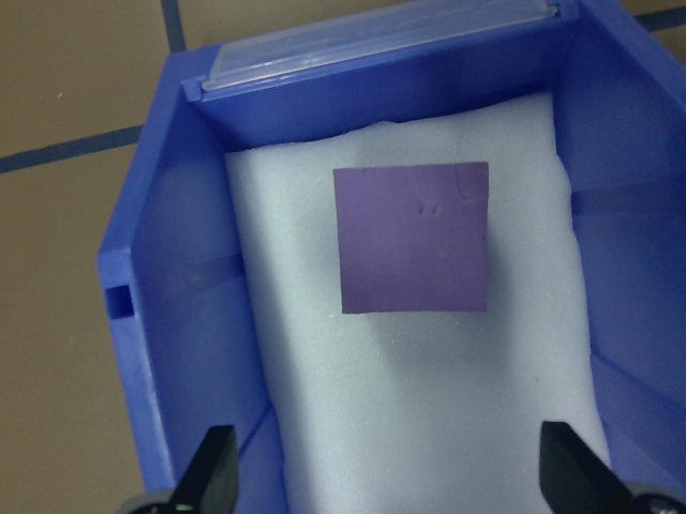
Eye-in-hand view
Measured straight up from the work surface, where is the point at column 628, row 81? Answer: 93mm.
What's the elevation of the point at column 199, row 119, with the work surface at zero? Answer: 58mm.
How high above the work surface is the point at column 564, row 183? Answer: 33mm.
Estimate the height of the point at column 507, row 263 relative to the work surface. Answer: 32mm.
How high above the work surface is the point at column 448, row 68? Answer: 55mm.
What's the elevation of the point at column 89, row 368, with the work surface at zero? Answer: 0mm.
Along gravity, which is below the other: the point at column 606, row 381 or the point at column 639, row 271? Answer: The point at column 606, row 381.
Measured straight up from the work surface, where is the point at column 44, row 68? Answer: 0mm.
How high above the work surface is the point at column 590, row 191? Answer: 54mm.
